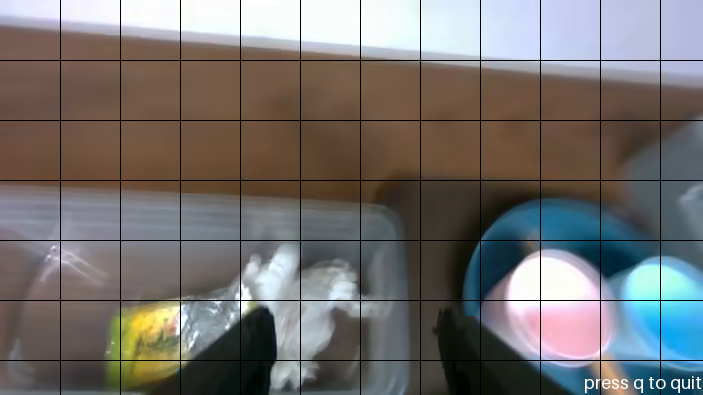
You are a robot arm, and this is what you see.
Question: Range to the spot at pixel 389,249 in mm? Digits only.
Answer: 266

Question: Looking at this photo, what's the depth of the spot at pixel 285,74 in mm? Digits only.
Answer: 448

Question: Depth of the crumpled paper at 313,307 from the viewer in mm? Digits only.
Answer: 298

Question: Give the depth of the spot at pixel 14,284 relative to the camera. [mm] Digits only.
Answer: 306

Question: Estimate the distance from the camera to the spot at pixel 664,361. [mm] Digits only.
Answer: 252

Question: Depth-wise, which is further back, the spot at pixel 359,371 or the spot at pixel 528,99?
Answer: spot at pixel 528,99

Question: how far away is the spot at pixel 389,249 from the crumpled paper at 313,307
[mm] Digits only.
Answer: 86

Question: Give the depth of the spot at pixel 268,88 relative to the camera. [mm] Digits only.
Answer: 435

